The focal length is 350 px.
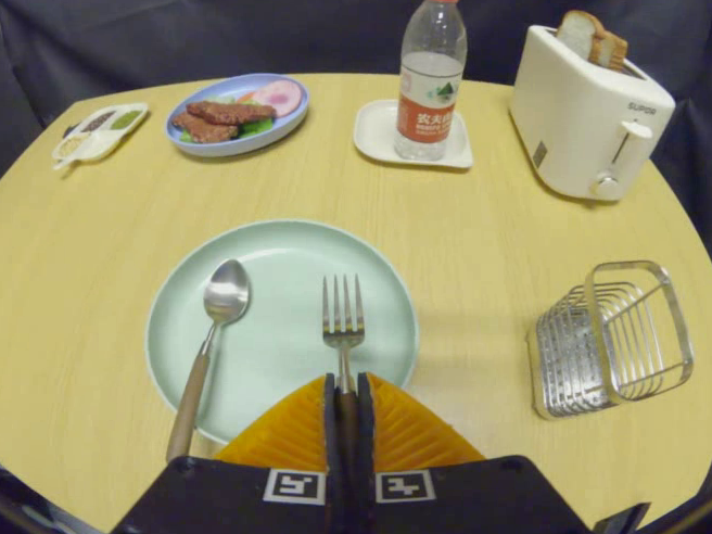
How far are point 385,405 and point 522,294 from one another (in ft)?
0.703

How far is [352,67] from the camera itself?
1.991ft

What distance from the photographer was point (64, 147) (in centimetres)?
39.8

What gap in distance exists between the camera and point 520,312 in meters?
0.273

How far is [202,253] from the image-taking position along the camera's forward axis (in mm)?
279

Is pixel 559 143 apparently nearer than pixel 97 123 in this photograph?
Yes

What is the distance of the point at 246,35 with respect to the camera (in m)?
0.533

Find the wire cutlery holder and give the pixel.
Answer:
[611,338]

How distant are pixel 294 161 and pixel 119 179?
0.810ft

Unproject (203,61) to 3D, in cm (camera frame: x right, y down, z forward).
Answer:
(-33.9, -50.6, 58.3)

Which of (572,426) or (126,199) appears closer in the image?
(572,426)

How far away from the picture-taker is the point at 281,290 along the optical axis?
284 mm

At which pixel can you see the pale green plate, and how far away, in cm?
(282, 264), 29.7 cm

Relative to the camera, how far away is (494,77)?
0.589 metres

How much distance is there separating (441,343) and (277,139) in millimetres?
328

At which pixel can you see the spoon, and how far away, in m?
(212, 340), 0.239 m

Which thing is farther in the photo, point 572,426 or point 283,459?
point 572,426

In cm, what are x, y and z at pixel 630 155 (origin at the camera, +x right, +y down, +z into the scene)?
(28.1, -11.8, 25.5)

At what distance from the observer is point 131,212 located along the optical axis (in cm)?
34.2

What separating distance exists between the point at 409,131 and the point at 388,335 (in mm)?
241
